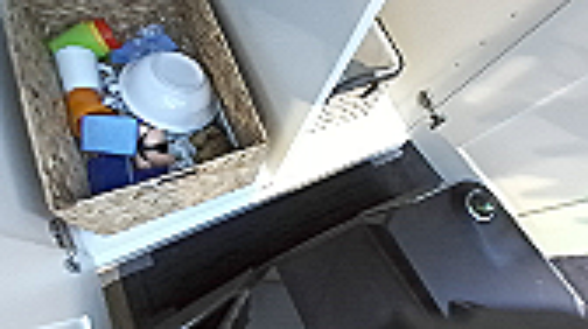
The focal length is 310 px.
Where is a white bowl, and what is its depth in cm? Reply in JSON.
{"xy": [166, 92], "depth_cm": 58.7}
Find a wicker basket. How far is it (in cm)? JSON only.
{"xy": [113, 211], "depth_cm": 47.3}
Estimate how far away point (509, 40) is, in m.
0.536
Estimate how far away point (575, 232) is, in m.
0.598
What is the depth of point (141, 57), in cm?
66.9
